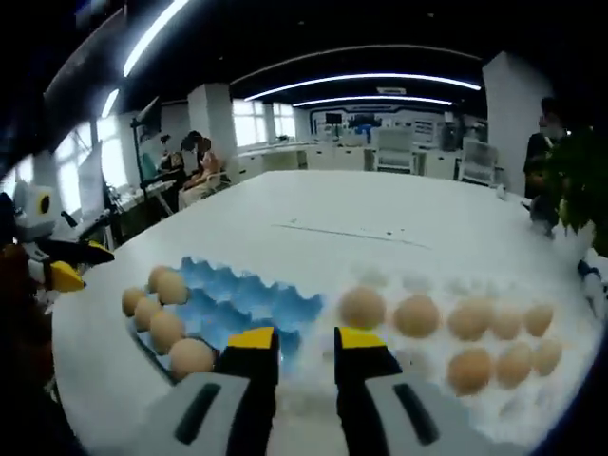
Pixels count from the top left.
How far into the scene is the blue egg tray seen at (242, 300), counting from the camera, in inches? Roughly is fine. approximately 8 in
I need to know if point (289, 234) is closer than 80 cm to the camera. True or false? true
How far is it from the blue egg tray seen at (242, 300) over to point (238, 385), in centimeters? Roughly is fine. approximately 16 cm
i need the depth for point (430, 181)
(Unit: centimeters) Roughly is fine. approximately 66 cm
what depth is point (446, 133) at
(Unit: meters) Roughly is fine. approximately 2.12 m
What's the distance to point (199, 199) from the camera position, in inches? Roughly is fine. approximately 77 in
